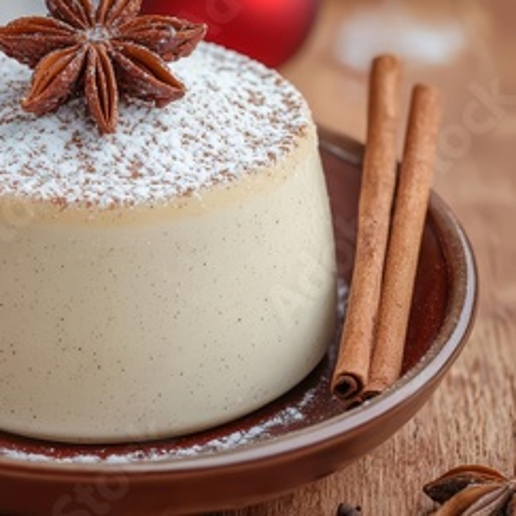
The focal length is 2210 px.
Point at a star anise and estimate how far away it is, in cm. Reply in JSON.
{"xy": [98, 47], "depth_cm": 39.1}
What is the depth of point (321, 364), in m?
0.409
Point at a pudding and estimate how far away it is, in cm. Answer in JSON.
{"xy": [94, 251], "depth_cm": 37.5}
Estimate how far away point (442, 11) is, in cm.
57.5
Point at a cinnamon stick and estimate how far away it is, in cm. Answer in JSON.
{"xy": [370, 230], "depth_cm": 41.3}
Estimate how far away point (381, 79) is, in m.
0.444
